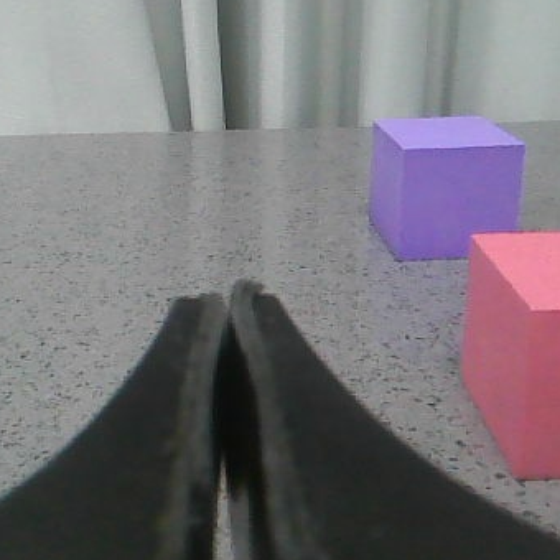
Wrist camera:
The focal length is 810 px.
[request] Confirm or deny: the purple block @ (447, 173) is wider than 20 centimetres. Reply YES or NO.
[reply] NO
